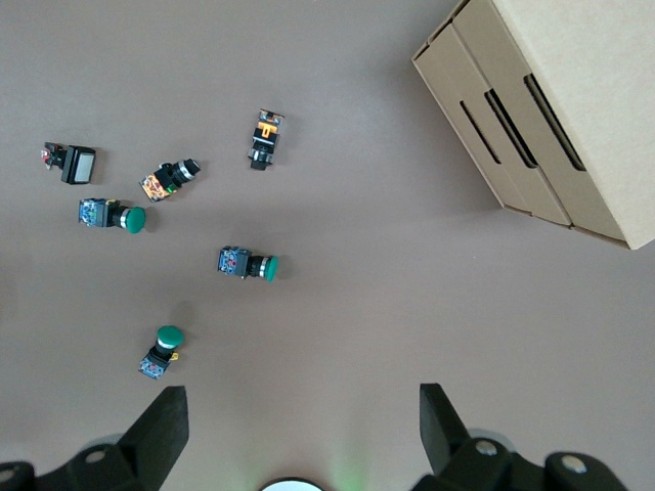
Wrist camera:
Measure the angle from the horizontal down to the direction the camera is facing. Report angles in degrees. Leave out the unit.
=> 77
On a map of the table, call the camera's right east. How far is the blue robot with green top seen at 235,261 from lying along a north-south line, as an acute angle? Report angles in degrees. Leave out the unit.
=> 81
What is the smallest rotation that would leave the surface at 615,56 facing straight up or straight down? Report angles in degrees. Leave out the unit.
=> 1
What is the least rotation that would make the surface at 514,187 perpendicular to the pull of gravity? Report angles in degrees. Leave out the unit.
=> 89
